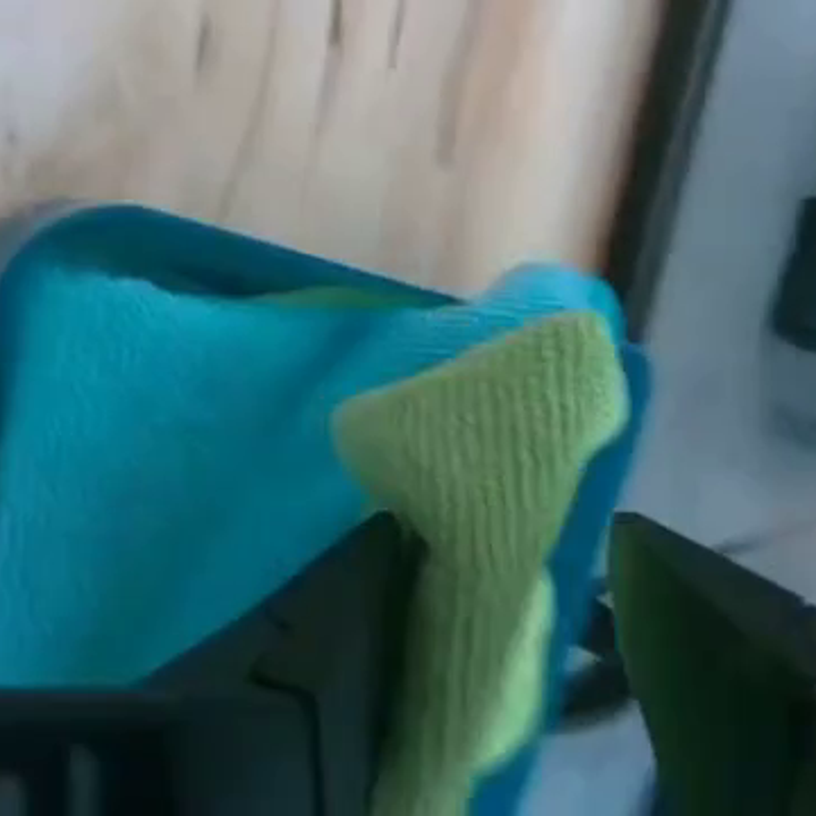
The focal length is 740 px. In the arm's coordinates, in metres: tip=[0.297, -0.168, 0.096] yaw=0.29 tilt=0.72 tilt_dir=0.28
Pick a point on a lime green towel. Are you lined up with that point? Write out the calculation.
Lime green towel: at (490, 456)
Where the gripper would land if lowered vertically: (327, 440)
Offset right in the picture: about -0.008 m (as if seen from straight overhead; perspective puts the point's pixel right of the landing spot)
Offset up in the picture: about 0.017 m (as if seen from straight overhead; perspective puts the point's pixel below the landing spot)
Picture right, in the arm's axes = (cos(yaw), sin(yaw)) = (cos(0.29), sin(0.29)) = (0.958, 0.286)
Picture up, in the arm's axes = (-sin(yaw), cos(yaw)) = (-0.286, 0.958)
Move = offset right * picture right + offset up * picture up = -0.008 * (0.958, 0.286) + 0.017 * (-0.286, 0.958) = (-0.013, 0.014) m
New position = tip + move = (0.297, -0.168) + (-0.013, 0.014) = (0.284, -0.154) m
Distance to move = sqrt((-0.013)^2 + 0.014^2) = 0.019 m
Lined up (within 0.02 m)? 0.019 < 0.02, so yes
